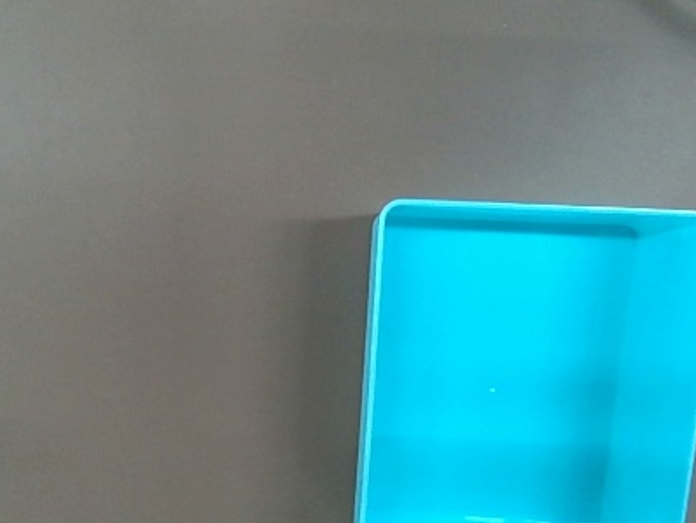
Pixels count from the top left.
[request] In terms of distance to the camera, which is greater: the surface at [387, 467] or the bin at [366, 422]?
[reply] the surface at [387, 467]
[request] Find the distance between the surface at [132, 202] and the camera. (Unit: metres)
[reply] approx. 0.556 metres
[request] For this image, is the surface at [210, 445] less than 0.33 metres away from the camera? Return a boolean.
[reply] false
[request] Can you measure the surface at [210, 445] to the bin at [366, 422] in metres?
[reply] approx. 0.163 metres
[request] Is the camera more than 0.23 metres away from the surface at [34, 235]? Return a boolean.
[reply] true
[request] Guess how far the surface at [119, 84] is from the lens. (Unit: metres)
[reply] approx. 0.548 metres
[request] How far away from the viewer does the surface at [208, 18] sit in metres?
[reply] approx. 0.552 metres
[request] How far from the surface at [132, 202] is the surface at [208, 18] in metres?
[reply] approx. 0.160 metres
